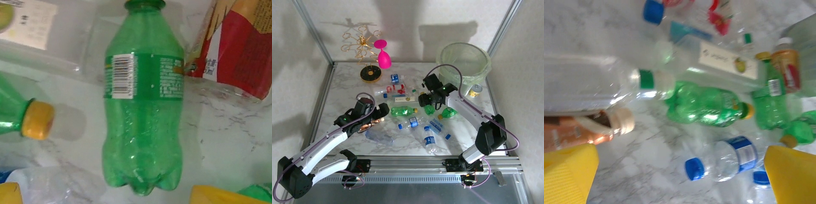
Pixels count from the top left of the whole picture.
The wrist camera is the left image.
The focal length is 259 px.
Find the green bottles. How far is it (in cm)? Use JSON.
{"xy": [142, 115], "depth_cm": 17.9}
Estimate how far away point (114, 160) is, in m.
0.19
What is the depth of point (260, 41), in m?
0.17
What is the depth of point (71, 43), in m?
0.18
